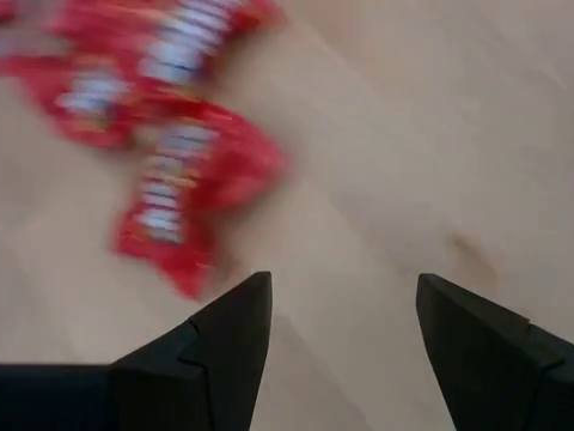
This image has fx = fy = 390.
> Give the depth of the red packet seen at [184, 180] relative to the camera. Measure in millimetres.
155 mm
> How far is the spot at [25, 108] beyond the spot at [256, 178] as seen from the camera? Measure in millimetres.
59 mm
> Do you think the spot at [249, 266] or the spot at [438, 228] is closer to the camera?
the spot at [438, 228]
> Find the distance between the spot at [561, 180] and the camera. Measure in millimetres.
132 mm
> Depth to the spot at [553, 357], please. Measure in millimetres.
59 mm
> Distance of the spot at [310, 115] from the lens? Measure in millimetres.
166 mm
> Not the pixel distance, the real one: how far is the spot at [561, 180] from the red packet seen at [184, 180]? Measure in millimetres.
140 mm
